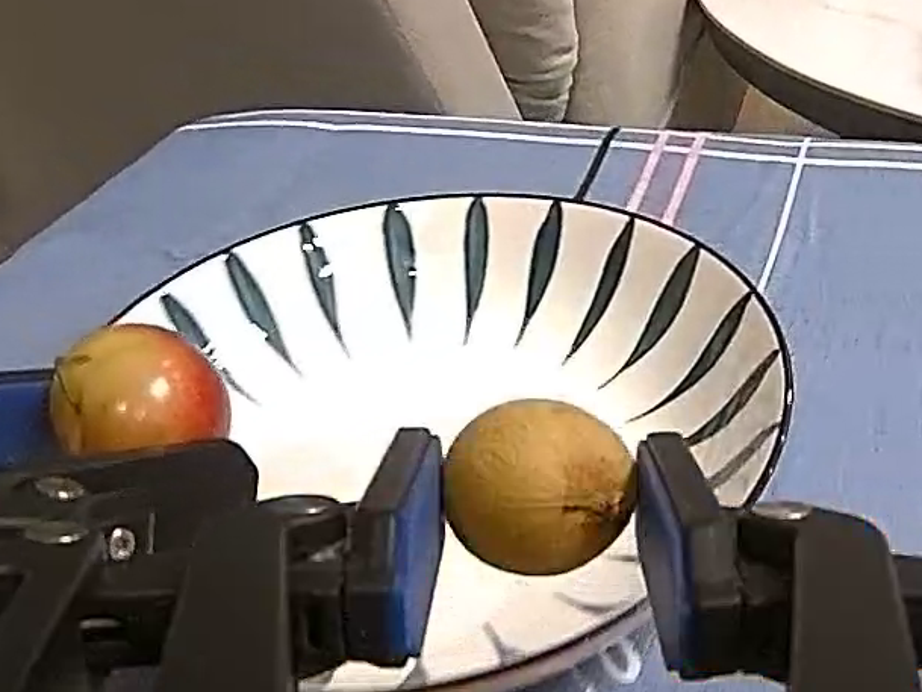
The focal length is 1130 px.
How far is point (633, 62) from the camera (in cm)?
85.2
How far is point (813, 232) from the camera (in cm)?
35.9
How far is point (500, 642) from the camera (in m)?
0.217
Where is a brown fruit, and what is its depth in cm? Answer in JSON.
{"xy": [541, 485], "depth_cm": 13.0}
